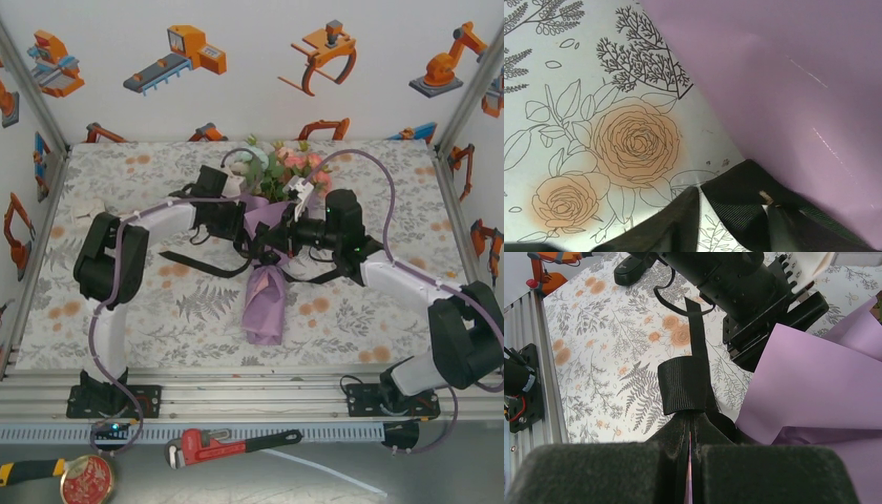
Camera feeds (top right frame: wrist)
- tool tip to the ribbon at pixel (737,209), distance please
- 0.9 centimetres.
